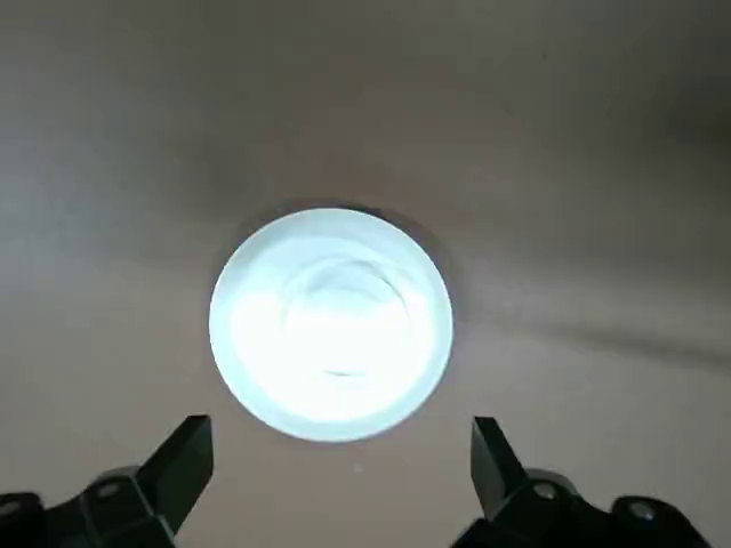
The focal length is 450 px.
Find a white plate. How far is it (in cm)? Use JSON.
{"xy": [331, 319], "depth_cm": 35.2}
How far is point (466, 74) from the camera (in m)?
0.320
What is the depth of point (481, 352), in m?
0.363
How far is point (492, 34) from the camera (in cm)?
31.4
